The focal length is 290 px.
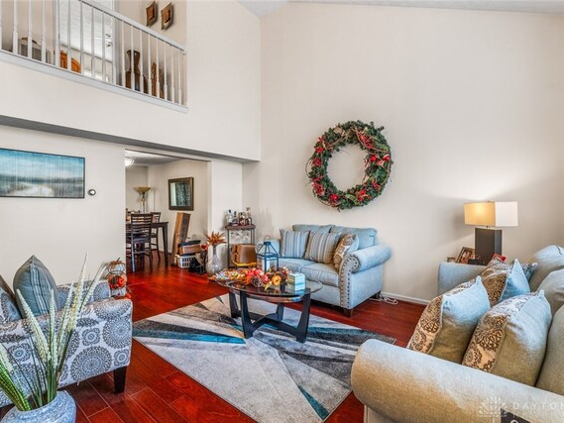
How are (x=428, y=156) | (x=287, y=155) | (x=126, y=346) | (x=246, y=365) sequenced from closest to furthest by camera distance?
(x=126, y=346), (x=246, y=365), (x=428, y=156), (x=287, y=155)

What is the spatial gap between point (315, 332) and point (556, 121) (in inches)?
128

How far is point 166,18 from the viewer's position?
170 inches

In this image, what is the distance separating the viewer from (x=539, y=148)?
318cm

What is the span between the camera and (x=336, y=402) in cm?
189

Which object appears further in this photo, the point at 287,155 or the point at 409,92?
the point at 287,155

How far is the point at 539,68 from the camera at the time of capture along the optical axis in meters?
3.17

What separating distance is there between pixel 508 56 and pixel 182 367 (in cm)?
447

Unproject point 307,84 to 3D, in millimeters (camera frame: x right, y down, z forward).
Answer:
(400, -1999, 4667)

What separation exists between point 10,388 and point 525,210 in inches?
167

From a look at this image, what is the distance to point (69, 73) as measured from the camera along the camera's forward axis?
9.55 ft

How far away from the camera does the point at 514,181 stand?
10.8 feet

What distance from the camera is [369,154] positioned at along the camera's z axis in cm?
403

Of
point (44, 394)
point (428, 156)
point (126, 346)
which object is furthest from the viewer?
point (428, 156)

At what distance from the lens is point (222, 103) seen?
454 cm

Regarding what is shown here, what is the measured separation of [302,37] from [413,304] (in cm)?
425

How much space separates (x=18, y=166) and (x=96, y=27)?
3146 millimetres

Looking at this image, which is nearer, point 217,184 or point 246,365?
point 246,365

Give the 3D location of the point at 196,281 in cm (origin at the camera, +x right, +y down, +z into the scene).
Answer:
(-135, 111, 461)

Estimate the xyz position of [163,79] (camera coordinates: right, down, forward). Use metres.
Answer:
(-1.73, -1.91, 4.21)

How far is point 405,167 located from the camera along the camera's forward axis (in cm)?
391

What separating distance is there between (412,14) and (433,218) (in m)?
2.60

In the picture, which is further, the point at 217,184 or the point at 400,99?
the point at 217,184
